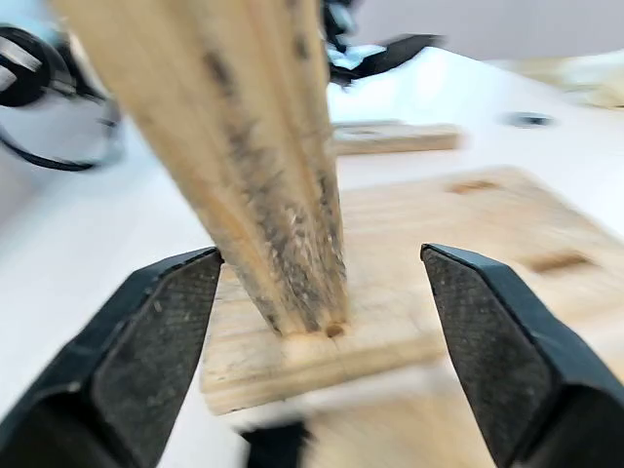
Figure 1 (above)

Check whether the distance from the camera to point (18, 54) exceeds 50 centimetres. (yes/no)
no
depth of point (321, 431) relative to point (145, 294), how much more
Point (321, 431) is 6.4 centimetres farther back.
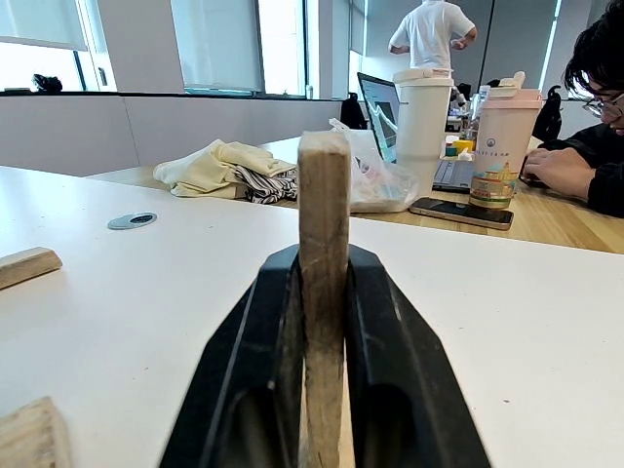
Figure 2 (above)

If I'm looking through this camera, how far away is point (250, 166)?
About 54.0 centimetres.
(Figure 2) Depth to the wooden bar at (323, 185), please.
Close to 7.2 centimetres.
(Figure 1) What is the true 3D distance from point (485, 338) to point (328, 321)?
It's about 7.5 centimetres.
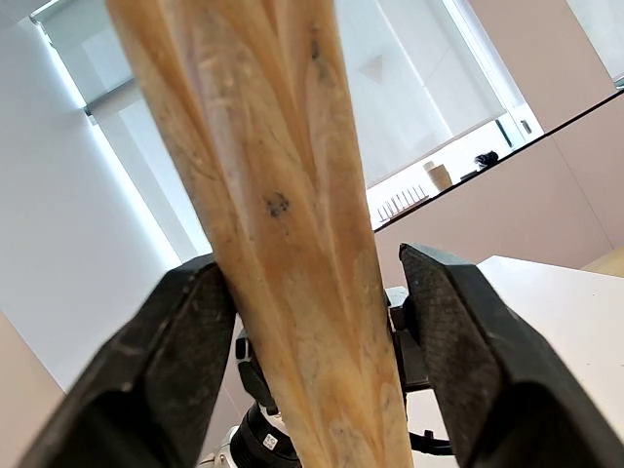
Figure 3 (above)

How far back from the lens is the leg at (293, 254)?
The depth is 7.4 centimetres.
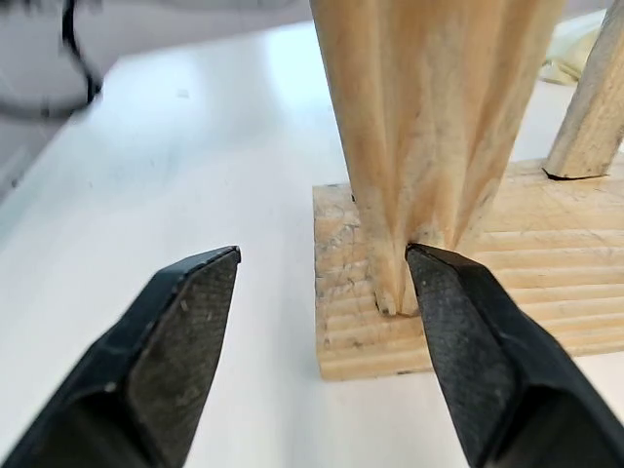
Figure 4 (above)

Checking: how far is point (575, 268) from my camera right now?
15.2 centimetres, roughly.
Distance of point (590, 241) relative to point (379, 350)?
Straight line: 13.6 centimetres.
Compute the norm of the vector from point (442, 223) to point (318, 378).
Roughly 9.2 centimetres in a straight line.
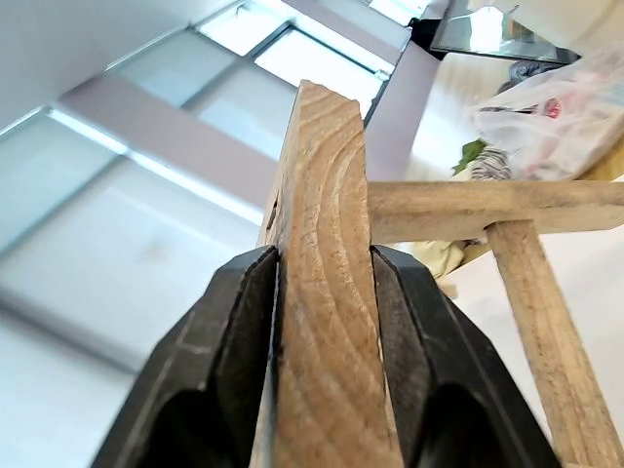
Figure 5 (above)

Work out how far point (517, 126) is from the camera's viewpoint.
39.5 centimetres, roughly.
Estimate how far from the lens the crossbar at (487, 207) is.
It's 14.1 centimetres away.
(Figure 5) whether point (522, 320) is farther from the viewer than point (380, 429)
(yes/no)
yes
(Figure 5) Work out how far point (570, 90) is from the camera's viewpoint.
That's 34.4 centimetres.
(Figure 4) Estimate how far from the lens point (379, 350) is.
Somewhere near 14.1 centimetres.
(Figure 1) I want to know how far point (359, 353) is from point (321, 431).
The distance is about 3.6 centimetres.
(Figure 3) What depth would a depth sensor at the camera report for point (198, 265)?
It's roughly 7.1 centimetres from the lens.
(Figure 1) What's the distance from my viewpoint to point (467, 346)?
I'd say 7.3 centimetres.
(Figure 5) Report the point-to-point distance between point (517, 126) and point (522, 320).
36.2 centimetres or so.
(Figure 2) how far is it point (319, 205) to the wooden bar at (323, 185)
My estimate is 0.5 centimetres.
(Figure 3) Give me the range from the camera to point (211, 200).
The depth is 7.4 centimetres.
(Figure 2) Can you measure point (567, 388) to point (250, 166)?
Close to 51.0 centimetres.
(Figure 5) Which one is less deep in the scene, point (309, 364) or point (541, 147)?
I'd say point (309, 364).
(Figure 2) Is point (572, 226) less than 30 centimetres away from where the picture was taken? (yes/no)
no
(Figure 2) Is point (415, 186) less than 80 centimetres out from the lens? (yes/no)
yes
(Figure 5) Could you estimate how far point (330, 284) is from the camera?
Approximately 8.4 centimetres.
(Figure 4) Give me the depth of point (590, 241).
16.5 centimetres.
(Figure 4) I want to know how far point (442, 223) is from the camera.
Point (442, 223) sits about 10.2 centimetres away.
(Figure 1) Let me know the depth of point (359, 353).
It's about 13.4 centimetres away.
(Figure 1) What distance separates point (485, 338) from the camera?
6.6 centimetres, roughly.
